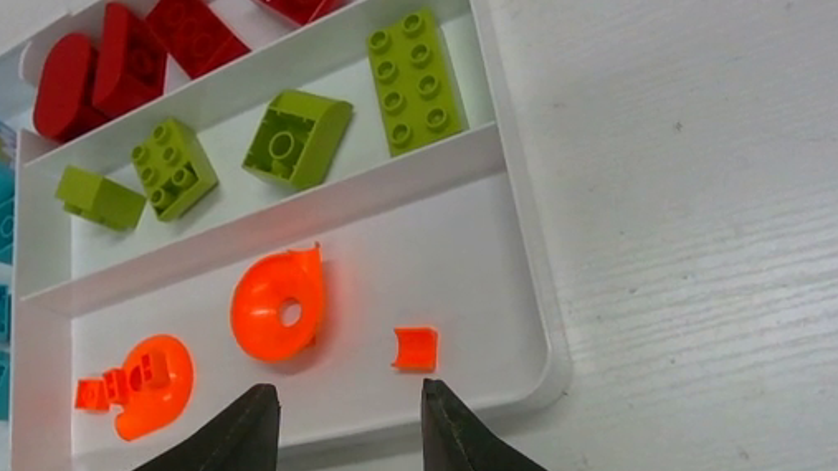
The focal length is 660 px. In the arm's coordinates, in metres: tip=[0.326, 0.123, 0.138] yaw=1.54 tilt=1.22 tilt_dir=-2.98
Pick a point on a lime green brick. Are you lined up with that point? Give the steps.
Lime green brick: at (419, 96)
Going straight down, the gripper lands at: (501, 440)
Error right in the image ≈ -0.017 m
Error up in the image ≈ 0.139 m
Image right, in the arm's axes = (cos(yaw), sin(yaw)) = (cos(1.54), sin(1.54)) = (0.031, 1.000)
Image up, in the arm's axes = (-sin(yaw), cos(yaw)) = (-1.000, 0.031)
Move = error right · image right + error up · image up = -0.017 · (0.031, 1.000) + 0.139 · (-1.000, 0.031) = (-0.140, -0.013) m
New position = tip + move = (0.326, 0.123) + (-0.140, -0.013) = (0.186, 0.110) m
Distance to move = √((-0.140)² + (-0.013)²) = 0.141 m
Lined up (within 0.02 m)? 0.141 ≥ 0.02, so no
